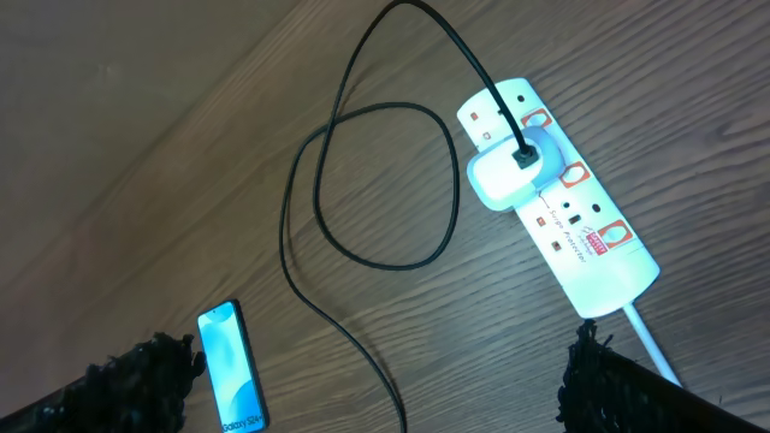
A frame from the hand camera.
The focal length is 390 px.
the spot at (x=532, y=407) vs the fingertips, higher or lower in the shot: Lower.
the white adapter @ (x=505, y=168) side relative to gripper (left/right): Right.
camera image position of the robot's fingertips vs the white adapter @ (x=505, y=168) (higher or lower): Lower.
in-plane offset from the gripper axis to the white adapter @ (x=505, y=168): Right by 9 cm, down by 2 cm.
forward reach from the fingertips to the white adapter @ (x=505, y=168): 21 cm.
